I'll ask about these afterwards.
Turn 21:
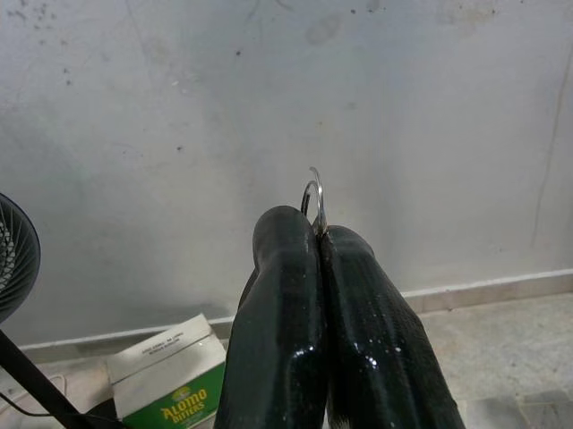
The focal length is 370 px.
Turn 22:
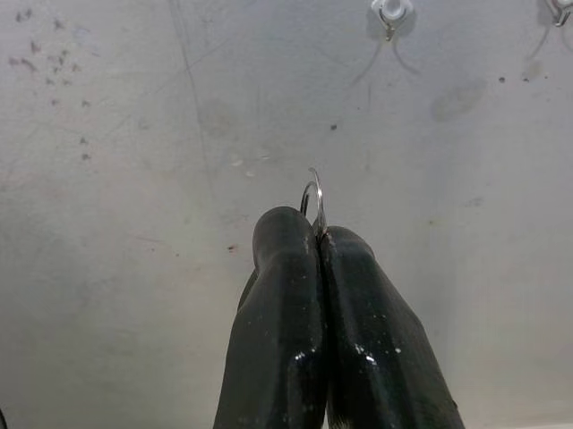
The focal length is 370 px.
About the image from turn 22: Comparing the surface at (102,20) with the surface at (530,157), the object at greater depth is the surface at (530,157).
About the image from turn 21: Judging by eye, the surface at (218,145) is 84.0 cm from the camera.
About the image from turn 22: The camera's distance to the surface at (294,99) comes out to 49.7 cm.
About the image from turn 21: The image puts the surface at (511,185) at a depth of 90.8 cm.
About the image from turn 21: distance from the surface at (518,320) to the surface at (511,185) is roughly 40.8 cm
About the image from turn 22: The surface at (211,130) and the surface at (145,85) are 10.0 cm apart.
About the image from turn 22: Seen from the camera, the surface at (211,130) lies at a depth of 51.2 cm.
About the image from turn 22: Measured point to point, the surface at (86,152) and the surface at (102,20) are 17.5 cm apart.
